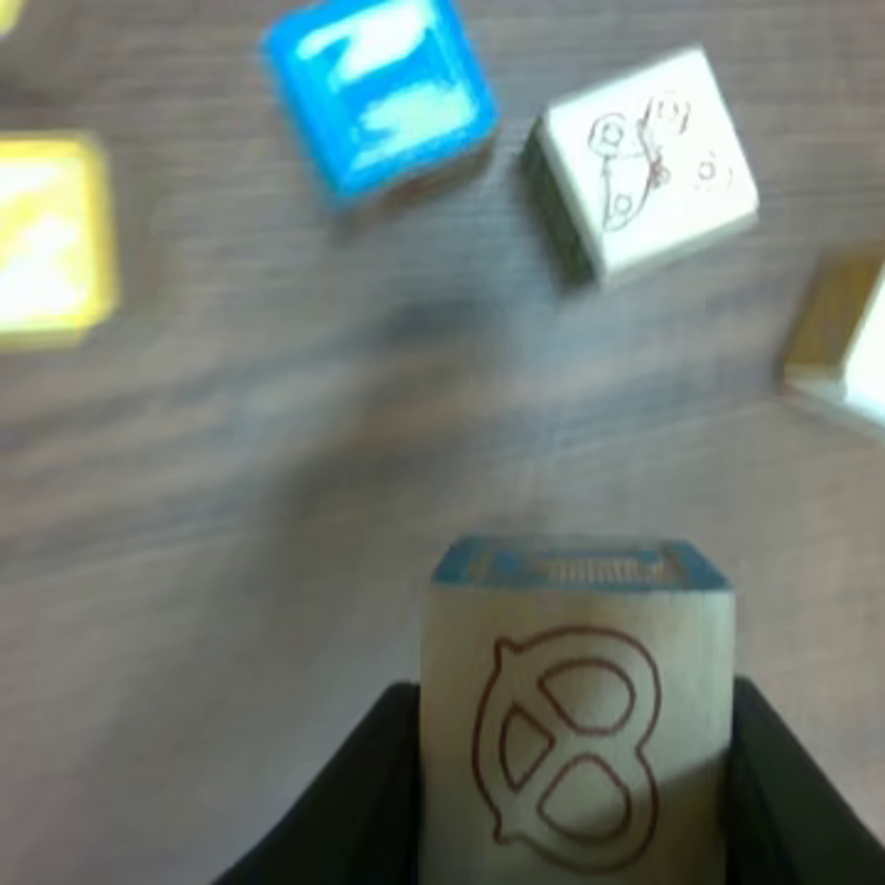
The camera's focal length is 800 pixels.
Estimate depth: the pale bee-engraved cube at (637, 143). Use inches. About 5 inches.
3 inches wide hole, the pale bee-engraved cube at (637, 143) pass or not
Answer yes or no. Yes.
